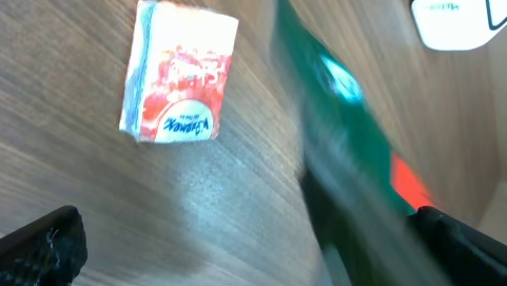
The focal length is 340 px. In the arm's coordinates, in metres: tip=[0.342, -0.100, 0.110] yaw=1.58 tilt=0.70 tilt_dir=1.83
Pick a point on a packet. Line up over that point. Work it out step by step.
Packet: pixel (183, 35)
Spot straight below the gripper: (103, 111)
Error right in the picture ≈ 0.036 m
Error up in the picture ≈ 0.042 m
Picture right, in the arm's axes = (cos(yaw), sin(yaw)) = (cos(1.58), sin(1.58)) = (-0.009, 1.000)
Picture up, in the arm's axes = (-sin(yaw), cos(yaw)) = (-1.000, -0.009)
Move = error right · picture right + error up · picture up = 0.036 · (-0.009, 1.000) + 0.042 · (-1.000, -0.009) = (-0.042, 0.036) m
New position = tip + move = (0.342, -0.100) + (-0.042, 0.036) = (0.300, -0.064) m
Length of the move = √((-0.042)² + 0.036²) = 0.055 m
Lined up before the move (within 0.02 m)? 0.055 ≥ 0.02, so no
